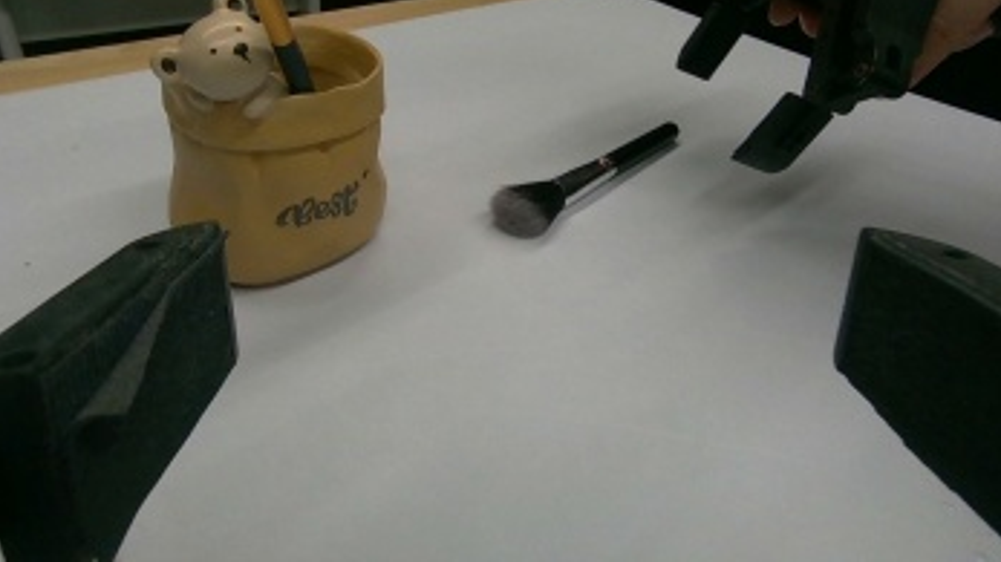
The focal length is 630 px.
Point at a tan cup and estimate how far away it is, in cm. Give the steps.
Position in the image: (278, 174)
Endpoints: (175, 158), (377, 153)
Span in pixels = √((377 − 175)² + (158 − 153)²) = 202 px
Real span ≈ 7.2 cm
Distance = focal length × real span ÷ span in pixels = 630 × 7.2 ÷ 202 = 22.5 cm
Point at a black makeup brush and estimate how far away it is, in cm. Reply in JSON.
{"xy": [526, 206], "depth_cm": 27.8}
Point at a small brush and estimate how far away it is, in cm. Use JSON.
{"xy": [272, 12], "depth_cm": 17.0}
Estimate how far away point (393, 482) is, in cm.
18.2
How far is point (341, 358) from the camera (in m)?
0.217
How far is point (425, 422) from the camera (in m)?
0.200
